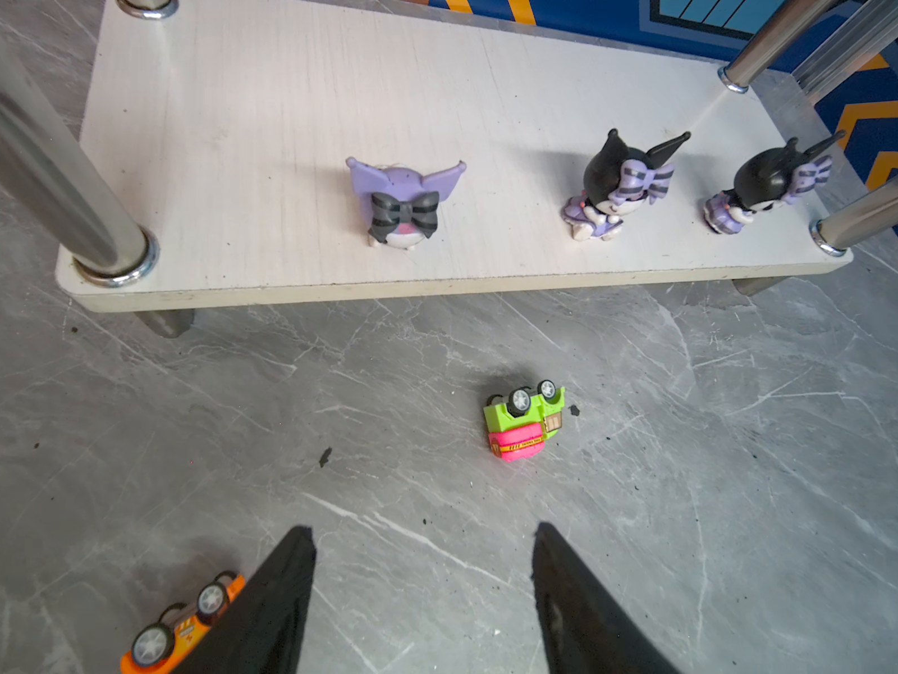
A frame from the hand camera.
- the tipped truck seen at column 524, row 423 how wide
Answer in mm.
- 47 millimeters
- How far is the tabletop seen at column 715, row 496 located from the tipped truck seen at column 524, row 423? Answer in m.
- 0.158 meters
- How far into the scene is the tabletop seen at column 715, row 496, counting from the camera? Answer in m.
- 0.261 meters
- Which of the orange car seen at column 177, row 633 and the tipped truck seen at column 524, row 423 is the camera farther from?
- the tipped truck
